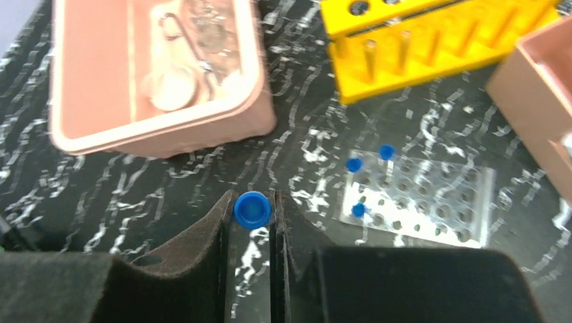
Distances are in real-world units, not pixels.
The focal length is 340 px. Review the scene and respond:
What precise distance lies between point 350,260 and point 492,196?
36.0 cm

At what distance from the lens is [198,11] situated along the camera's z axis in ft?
1.334

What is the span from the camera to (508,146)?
1.142ft

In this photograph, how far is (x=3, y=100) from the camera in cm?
54.9

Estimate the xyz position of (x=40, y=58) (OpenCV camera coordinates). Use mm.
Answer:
(-413, -174, 548)

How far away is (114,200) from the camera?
451mm

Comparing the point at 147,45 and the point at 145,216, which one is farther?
the point at 147,45

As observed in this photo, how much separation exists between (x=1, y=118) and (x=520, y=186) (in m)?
0.740

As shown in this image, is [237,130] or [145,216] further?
[145,216]

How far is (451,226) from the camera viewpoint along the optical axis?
0.343m

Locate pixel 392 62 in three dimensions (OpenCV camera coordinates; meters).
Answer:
(0.118, -0.111, 0.379)

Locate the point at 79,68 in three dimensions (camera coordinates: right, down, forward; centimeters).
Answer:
(-22.2, -10.0, 35.2)

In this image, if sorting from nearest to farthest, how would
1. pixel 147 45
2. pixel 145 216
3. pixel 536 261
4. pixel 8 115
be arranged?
pixel 536 261, pixel 145 216, pixel 147 45, pixel 8 115

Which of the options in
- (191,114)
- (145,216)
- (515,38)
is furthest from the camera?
(145,216)

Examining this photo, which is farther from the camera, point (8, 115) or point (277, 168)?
point (8, 115)

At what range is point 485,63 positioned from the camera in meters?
0.366

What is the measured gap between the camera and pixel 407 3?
1.020ft

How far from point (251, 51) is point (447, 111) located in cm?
22.6

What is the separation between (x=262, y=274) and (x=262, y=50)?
0.277 meters

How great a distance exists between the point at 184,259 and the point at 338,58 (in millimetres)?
364

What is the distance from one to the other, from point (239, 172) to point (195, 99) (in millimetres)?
117

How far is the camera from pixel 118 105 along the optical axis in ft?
1.304

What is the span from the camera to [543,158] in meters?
0.324
